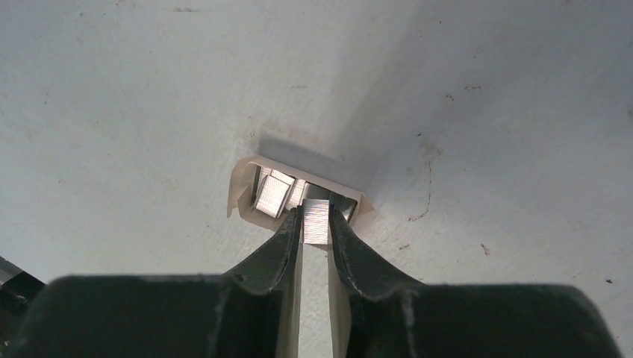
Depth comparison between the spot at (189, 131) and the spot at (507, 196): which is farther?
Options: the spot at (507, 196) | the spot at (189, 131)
the spot at (189, 131)
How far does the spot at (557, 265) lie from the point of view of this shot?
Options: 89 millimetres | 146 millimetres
146 millimetres
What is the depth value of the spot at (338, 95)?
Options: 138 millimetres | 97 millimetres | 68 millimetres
138 millimetres
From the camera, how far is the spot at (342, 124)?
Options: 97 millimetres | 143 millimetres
143 millimetres
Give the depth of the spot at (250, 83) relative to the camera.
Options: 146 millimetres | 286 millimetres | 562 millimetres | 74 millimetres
146 millimetres
